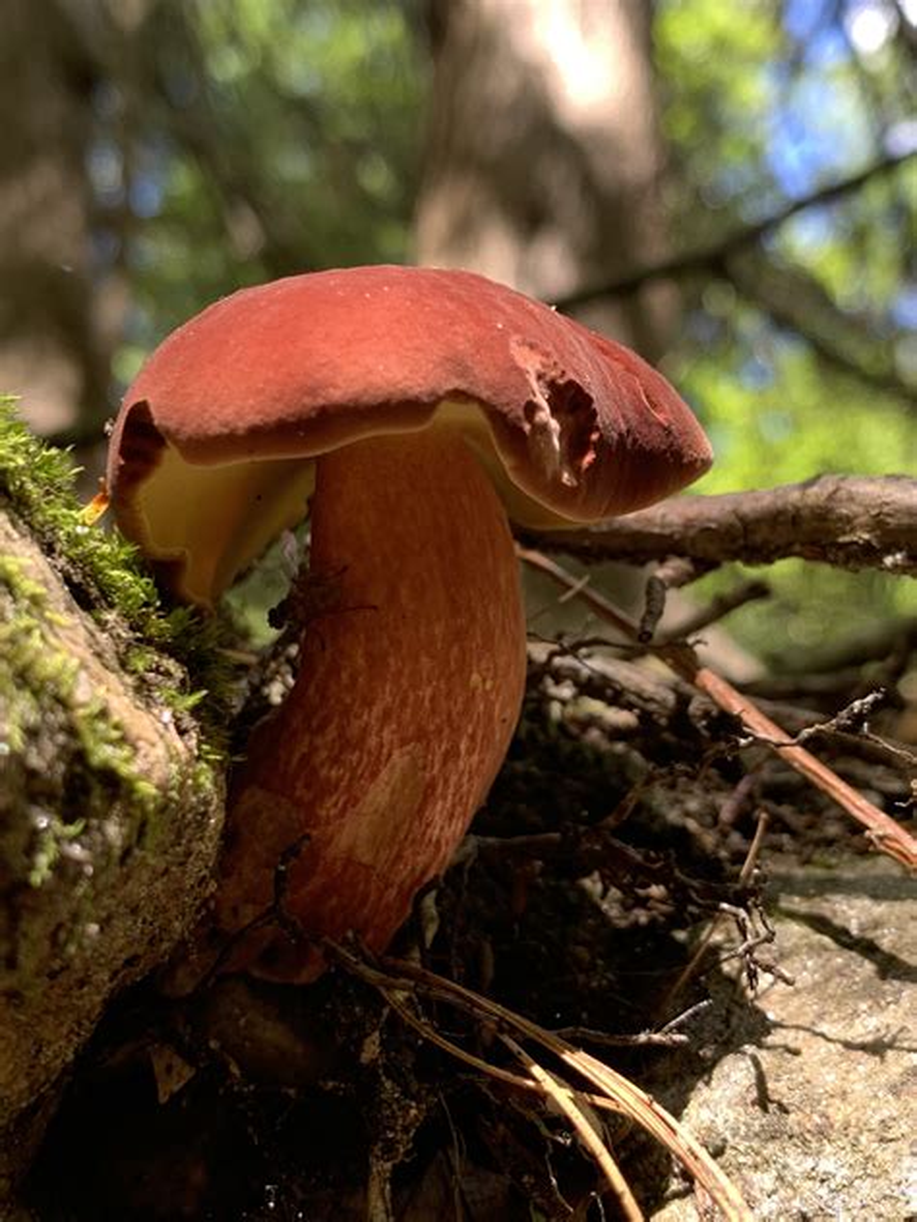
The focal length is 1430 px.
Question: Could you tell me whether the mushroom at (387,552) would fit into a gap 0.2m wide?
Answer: yes

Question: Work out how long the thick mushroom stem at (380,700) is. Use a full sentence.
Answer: The actual length of the thick mushroom stem at (380,700) is close to 0.094m.

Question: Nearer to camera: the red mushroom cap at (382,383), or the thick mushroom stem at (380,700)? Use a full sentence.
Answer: For the red mushroom cap at (382,383) versus the thick mushroom stem at (380,700), closer to the camera is the red mushroom cap.

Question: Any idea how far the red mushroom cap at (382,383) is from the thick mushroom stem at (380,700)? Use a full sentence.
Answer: The distance of the red mushroom cap at (382,383) from the thick mushroom stem at (380,700) is about 0.062m.

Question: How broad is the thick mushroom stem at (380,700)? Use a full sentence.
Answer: The width of the thick mushroom stem at (380,700) is 0.036m.

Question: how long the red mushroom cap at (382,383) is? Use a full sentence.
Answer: In the real world, the longest dimension of the red mushroom cap at (382,383) is about 0.081m.

